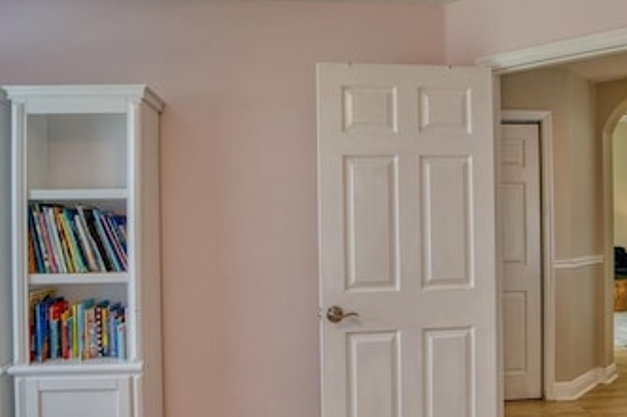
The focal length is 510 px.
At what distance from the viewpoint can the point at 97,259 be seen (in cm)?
237

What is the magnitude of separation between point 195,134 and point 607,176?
3441 millimetres

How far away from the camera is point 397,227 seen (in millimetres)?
2353

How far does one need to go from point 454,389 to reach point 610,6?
72.5 inches

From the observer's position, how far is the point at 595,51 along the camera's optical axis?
2.15 m

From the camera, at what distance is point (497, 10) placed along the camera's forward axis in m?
2.45

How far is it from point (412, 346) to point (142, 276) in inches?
50.1

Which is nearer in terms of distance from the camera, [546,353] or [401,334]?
[401,334]

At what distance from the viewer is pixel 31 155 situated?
2.37m

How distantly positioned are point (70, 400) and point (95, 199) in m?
0.90

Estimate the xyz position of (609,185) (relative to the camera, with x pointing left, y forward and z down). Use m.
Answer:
(-2.53, 4.17, -0.19)

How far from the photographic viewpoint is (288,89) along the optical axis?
8.60ft

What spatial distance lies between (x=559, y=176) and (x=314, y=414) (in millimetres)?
2603

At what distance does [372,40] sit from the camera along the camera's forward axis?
8.67ft

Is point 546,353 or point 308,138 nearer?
point 308,138

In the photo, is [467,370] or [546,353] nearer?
[467,370]

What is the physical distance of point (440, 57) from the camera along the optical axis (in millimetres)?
2646

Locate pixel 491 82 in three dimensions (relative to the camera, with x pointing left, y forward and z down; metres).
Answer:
(-0.87, 2.41, -0.61)

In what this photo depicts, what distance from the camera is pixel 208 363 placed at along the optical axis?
8.43ft

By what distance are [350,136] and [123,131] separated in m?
1.12

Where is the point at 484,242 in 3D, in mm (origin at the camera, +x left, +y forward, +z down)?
(-826, 2373, 165)
